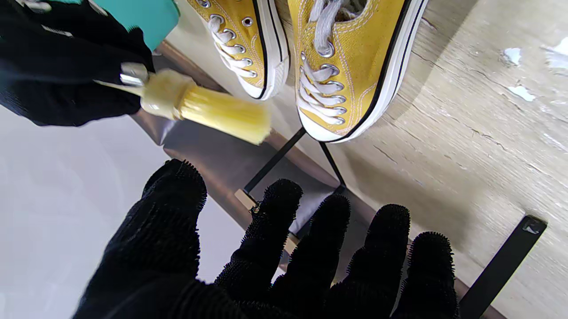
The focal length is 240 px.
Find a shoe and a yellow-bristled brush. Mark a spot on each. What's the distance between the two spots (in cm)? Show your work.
Shoe: pixel (243, 20), depth ≈ 21.2 cm
Yellow-bristled brush: pixel (176, 100), depth ≈ 15.8 cm
Offset in the image plane ≈ 9.3 cm
Depth offset = 21.2 − 15.8 = 5.4 cm
Distance = √(offset in the image plane² + depth offset²) = √(9.3² + 5.4²) = 10.8 cm
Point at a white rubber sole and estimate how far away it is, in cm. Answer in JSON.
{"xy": [316, 131], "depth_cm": 25.3}
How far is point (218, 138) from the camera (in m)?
0.596
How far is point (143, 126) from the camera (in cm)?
62.6
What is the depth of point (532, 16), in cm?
10.2
